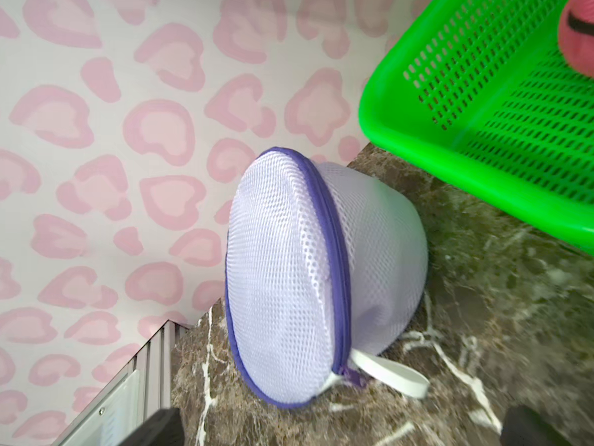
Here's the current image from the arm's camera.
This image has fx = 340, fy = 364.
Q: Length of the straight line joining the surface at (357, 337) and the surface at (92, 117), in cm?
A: 34.7 centimeters.
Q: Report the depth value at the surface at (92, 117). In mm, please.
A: 379 millimeters.
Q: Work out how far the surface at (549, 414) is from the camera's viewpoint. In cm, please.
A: 16.5 centimeters.
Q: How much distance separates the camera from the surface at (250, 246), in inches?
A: 9.9 inches.
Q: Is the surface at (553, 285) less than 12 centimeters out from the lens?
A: No.
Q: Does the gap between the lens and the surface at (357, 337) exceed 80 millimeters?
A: Yes.
